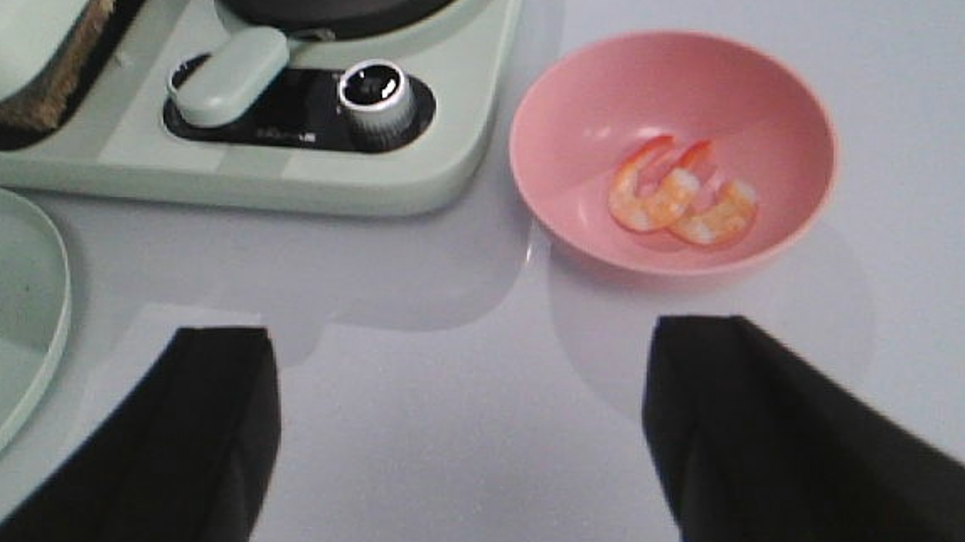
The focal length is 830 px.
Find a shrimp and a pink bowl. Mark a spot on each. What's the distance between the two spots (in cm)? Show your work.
Shrimp: pixel (706, 228), depth: about 36.8 cm
Pink bowl: pixel (620, 91), depth: about 39.6 cm
Offset across the image: about 7.0 cm
Depth offset = 39.6 - 36.8 = 2.8 cm
Straight-line distance = sqrt(offset across the image^2 + depth offset^2) = sqrt(7.0^2 + 2.8^2) = 7.5 cm
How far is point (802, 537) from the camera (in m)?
0.07
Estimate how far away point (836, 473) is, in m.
0.08
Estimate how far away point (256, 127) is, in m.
0.39
